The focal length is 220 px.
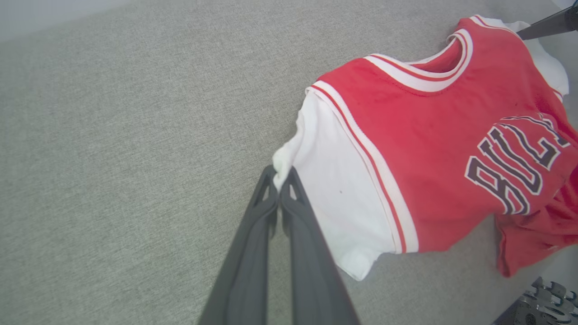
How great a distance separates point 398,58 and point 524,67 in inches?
5.90

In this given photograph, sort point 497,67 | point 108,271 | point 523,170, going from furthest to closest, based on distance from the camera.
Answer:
point 497,67
point 523,170
point 108,271

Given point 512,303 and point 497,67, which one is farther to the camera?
point 497,67

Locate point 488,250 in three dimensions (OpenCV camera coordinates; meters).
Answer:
(0.187, 0.090, 0.200)

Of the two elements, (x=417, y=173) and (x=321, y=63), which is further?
(x=321, y=63)

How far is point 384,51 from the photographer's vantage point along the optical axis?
0.834 feet

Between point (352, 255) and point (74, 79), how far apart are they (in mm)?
309

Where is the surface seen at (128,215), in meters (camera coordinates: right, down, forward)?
(-0.126, 0.047, 0.168)

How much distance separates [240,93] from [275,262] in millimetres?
155

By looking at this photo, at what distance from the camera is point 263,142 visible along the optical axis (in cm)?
19.9

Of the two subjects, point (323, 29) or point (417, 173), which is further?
point (323, 29)

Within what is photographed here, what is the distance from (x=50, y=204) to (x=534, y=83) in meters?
0.503

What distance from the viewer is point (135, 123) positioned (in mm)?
196

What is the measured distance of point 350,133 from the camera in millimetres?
190

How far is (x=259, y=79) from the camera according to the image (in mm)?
223

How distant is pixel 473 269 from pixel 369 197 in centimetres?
12.6

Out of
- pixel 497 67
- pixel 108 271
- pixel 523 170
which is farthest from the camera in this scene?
pixel 497 67

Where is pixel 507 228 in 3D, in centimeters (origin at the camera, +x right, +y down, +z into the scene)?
(20.6, 6.9, 19.9)

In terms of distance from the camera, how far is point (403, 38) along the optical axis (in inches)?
10.49

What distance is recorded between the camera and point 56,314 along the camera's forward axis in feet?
0.467

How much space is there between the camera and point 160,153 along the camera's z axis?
0.615 ft

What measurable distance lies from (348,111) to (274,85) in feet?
0.258

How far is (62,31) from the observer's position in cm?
24.2
